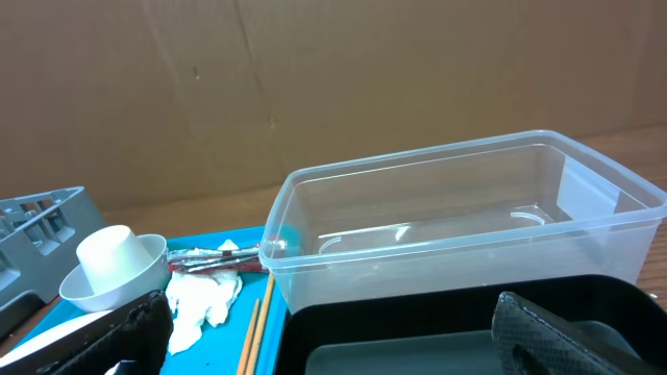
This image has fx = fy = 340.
Mirror this picture across its vertical midline: is the smooth white bowl at column 151, row 279 now right or left of centre? -> right
On a round trip from its current spot to the white cup and back, does the gripper's outbound leg head left in the camera view? -> yes
In the camera's view, shifting the gripper which way, left or right, would narrow the sideways gap to the white cup? -> left
